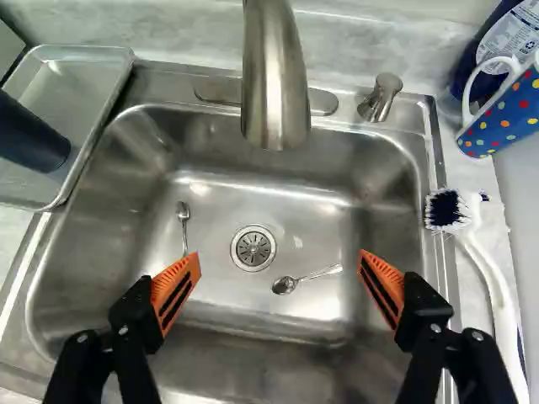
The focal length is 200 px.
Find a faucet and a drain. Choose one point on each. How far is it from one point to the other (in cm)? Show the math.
Faucet: pixel (274, 93), depth ≈ 12.8 cm
Drain: pixel (253, 249), depth ≈ 50.9 cm
Offset across the image ≈ 18.2 cm
Depth offset = 50.9 - 12.8 = 38.1 cm
Straight-line distance = sqrt(offset across the image^2 + depth offset^2) = sqrt(18.2^2 + 38.1^2) = 42.2 cm
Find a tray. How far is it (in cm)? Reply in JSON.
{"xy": [88, 93], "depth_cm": 36.5}
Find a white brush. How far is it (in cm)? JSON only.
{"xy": [494, 278], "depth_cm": 25.6}
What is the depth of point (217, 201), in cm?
52.8
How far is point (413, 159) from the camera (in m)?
0.337
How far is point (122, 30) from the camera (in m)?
0.359
